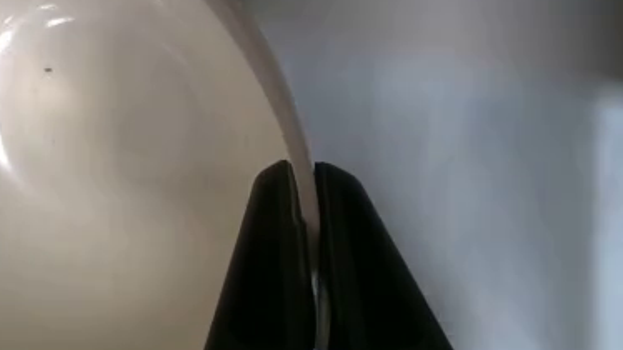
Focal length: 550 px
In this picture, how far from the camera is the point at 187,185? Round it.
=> 16 cm.
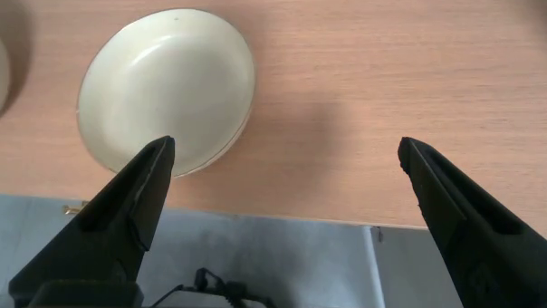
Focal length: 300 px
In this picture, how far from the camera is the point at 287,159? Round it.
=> 24 cm.
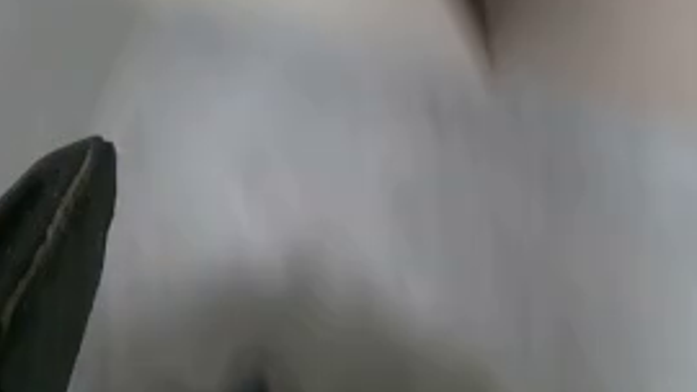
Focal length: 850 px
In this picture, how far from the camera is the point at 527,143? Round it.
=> 75 cm.
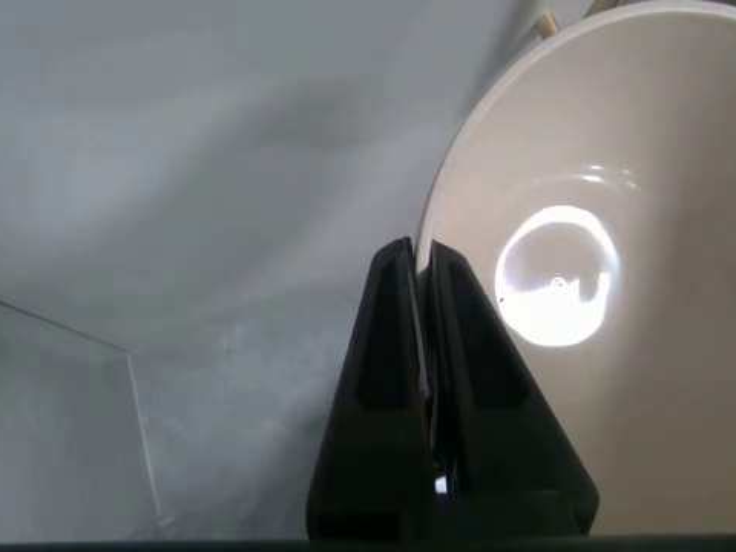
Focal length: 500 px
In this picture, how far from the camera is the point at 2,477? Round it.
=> 39 cm.
